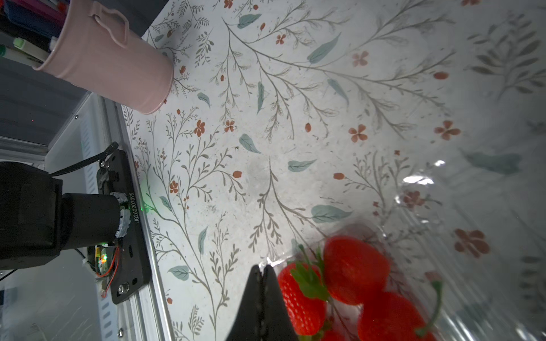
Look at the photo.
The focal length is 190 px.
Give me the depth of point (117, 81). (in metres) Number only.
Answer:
0.233
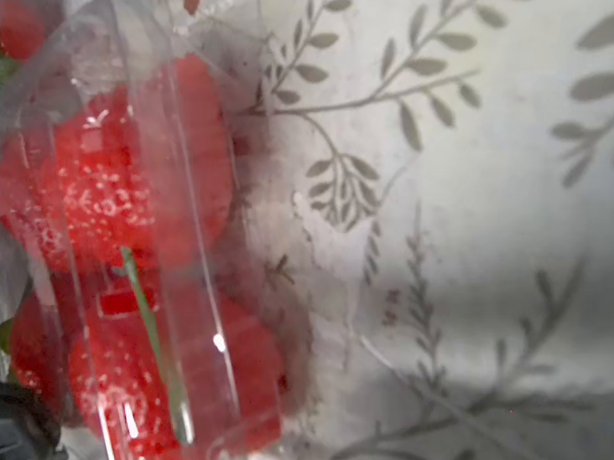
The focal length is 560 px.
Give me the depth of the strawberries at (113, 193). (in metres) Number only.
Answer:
0.100
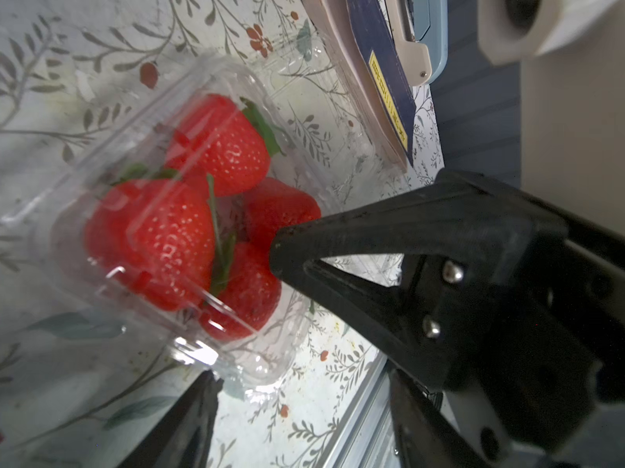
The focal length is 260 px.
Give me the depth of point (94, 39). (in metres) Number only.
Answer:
0.097
